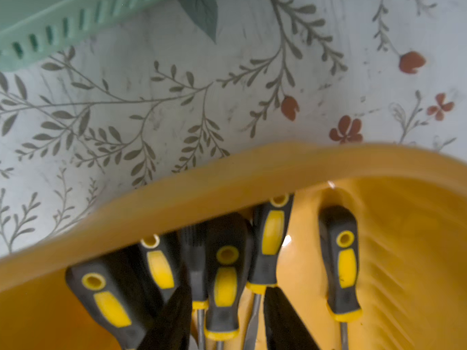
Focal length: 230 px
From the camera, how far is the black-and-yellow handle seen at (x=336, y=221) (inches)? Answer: Roughly 4.3 in from the viewpoint.
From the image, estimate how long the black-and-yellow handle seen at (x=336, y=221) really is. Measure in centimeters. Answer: Roughly 6.4 cm.
